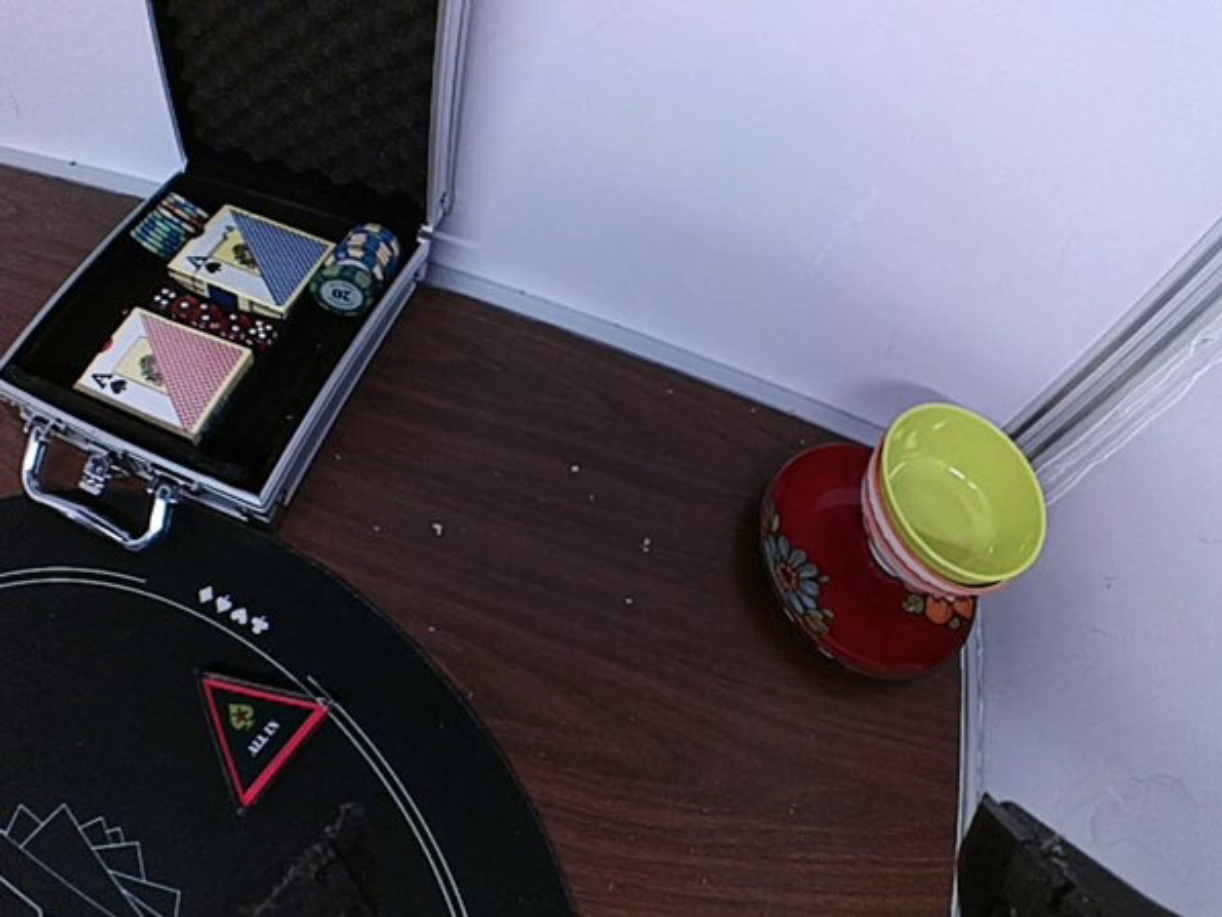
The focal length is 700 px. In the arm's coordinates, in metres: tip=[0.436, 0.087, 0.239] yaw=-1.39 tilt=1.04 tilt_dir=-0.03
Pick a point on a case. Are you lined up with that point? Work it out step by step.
Case: at (316, 111)
Going straight down, the gripper lands at: (515, 880)
Error right in the image ≈ -0.179 m
Error up in the image ≈ 0.368 m
Image right, in the arm's axes = (cos(yaw), sin(yaw)) = (cos(-1.39), sin(-1.39)) = (0.180, -0.984)
Image up, in the arm's axes = (-sin(yaw), cos(yaw)) = (0.984, 0.180)
Move = error right × image right + error up × image up = -0.179 × (0.180, -0.984) + 0.368 × (0.984, 0.180) = (0.330, 0.242) m
Goal = tip + move = (0.436, 0.087) + (0.330, 0.242) = (0.766, 0.329) m
Distance to move = √(0.330² + 0.242²) = 0.409 m
Lined up (within 0.02 m)? 0.409 ≥ 0.02, so no
